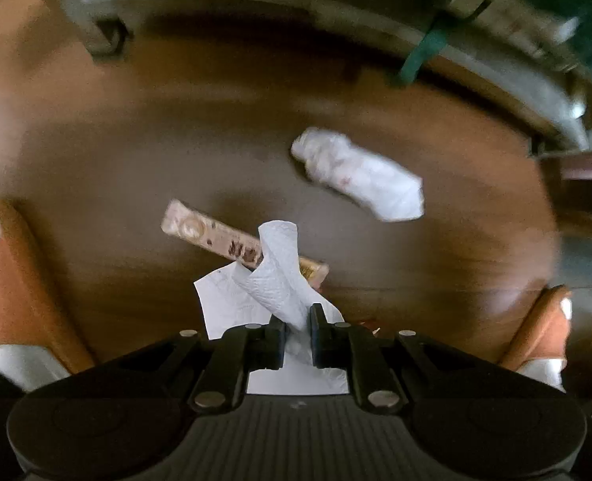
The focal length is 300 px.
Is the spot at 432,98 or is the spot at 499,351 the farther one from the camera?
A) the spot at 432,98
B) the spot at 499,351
B
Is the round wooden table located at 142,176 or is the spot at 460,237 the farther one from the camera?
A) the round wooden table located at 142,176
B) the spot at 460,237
B
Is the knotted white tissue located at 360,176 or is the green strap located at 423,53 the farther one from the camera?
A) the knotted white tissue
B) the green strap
A
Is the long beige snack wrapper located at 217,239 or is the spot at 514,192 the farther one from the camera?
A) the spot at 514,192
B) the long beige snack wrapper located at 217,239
A
